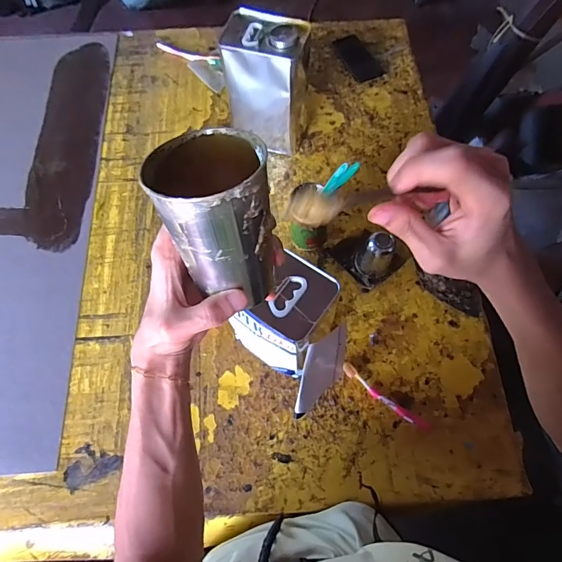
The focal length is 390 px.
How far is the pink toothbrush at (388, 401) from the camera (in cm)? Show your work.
Edges: (343, 364), (425, 428)
True span across the line of sight ≈ 18.4 cm
Apparent span = √((425 - 343)² + (428 - 364)²) = 104 px
Distance from the camera = focal length × true span / apparent span = 390 × 18.4 / 104 = 69.0 cm
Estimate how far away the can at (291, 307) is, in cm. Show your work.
Edges: (316, 266), (259, 360)
True span across the line of sight ≈ 17.7 cm
Apparent span = √((316 - 259)² + (360 - 266)²) = 110 px
Distance from the camera = focal length × true span / apparent span = 390 × 17.7 / 110 = 62.8 cm
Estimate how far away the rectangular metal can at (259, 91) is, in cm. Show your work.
Edges: (278, 14), (269, 152)
True span across the line of sight ≈ 29.3 cm
Apparent span = √((278 - 269)² + (152 - 14)²) = 138 px
Distance from the camera = focal length × true span / apparent span = 390 × 29.3 / 138 = 82.8 cm
